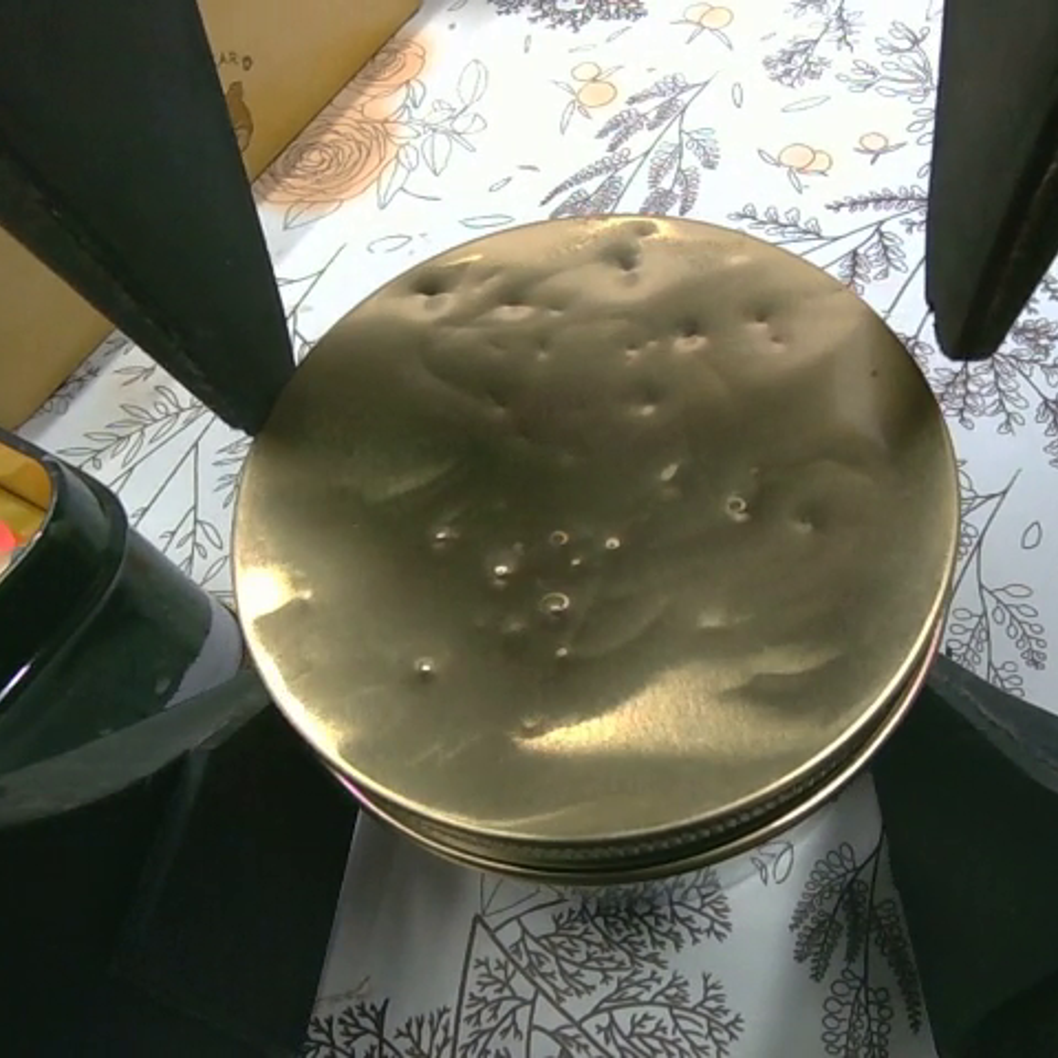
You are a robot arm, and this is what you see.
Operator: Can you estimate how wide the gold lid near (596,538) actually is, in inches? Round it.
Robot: 3 in
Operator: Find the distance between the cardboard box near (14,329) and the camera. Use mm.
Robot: 183 mm
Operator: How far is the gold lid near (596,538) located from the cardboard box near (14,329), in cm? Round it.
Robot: 16 cm
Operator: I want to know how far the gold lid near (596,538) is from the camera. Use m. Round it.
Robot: 0.09 m
